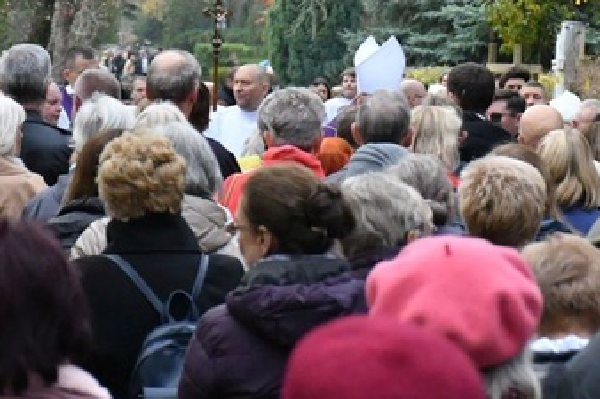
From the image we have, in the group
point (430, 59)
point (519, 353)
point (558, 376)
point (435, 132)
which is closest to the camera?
point (519, 353)

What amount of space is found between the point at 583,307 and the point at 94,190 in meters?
2.97

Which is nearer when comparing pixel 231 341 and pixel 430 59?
pixel 231 341

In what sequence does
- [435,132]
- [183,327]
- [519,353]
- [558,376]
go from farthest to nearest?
[435,132], [183,327], [558,376], [519,353]

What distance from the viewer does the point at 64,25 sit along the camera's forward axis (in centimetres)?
3882

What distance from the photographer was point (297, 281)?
5003 mm

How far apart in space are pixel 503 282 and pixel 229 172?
6.35m

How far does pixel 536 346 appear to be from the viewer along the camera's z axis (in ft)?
14.4

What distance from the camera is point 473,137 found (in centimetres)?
1059

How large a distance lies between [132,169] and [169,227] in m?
0.23

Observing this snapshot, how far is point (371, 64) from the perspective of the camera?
47.1 ft

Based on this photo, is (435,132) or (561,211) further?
(435,132)

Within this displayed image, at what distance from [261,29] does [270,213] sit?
65.2 meters

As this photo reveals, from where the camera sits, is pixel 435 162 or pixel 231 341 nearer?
pixel 231 341

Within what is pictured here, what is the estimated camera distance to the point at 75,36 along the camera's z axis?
4939 centimetres

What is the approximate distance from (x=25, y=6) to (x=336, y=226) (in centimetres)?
3089

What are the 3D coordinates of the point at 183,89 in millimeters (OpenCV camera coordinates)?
(-602, -570, 9244)

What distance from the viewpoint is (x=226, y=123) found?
515 inches

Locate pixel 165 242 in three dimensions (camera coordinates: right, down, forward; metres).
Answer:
(-0.43, 0.14, 5.77)

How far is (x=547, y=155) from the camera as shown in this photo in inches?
302

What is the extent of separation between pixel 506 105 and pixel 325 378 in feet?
36.7

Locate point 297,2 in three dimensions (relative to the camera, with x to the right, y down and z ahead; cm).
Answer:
(-8, -534, 4816)

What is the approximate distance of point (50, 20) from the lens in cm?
3214
